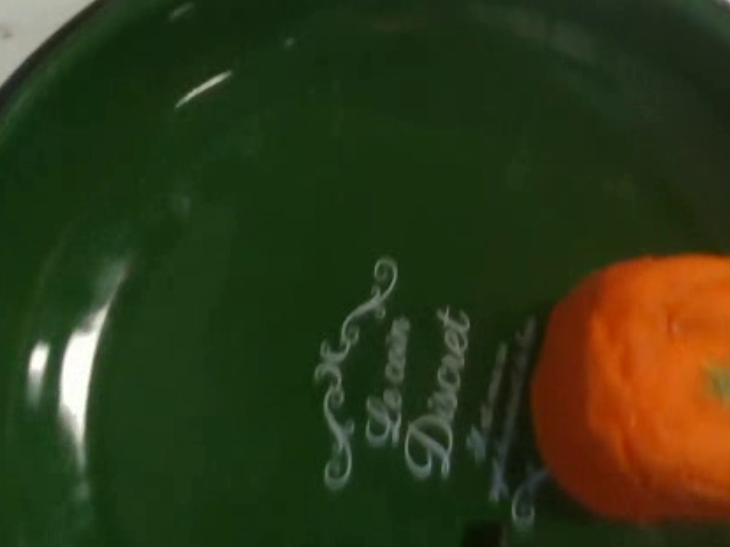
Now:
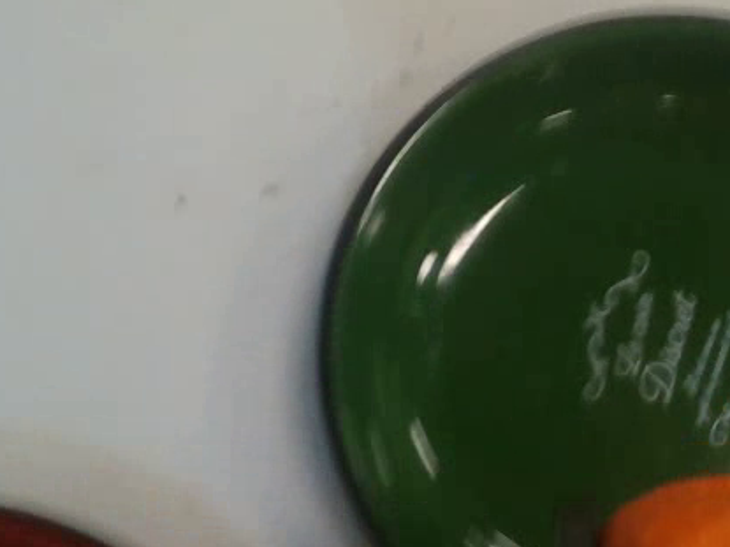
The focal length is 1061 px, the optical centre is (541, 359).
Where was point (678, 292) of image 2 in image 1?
[443, 312]
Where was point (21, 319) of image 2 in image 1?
out of view
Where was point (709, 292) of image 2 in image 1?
[488, 308]
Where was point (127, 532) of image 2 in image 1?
out of view
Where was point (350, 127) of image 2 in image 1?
out of view
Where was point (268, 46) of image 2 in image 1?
out of view
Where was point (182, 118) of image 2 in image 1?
out of view
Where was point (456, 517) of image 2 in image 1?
out of view
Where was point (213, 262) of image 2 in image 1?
out of view
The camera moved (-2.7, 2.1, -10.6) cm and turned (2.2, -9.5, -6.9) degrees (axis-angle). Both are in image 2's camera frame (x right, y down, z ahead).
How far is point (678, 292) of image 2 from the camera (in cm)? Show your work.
Same point in image 1: (443, 312)
Lens distortion: small
Without the rotation = (443, 312) rotated by (-2.2, 9.5, 6.9) degrees = (623, 352)
Shift in y = 352 - 292 = 60 px
Pixels from centre = 352 - 359 = -7 px
Depth = (focal length * move down - pixels from centre * move ahead) / shift = (1061 * 2.1 - (-7) * (-10.6)) / 60 = (2228.1 - 74.2) / 60 = 2153.9 / 60 = 35.9 cm
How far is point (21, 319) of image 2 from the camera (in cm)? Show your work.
Same point in image 1: out of view, so can't triangulate
Estimated depth ~ 35.2 cm
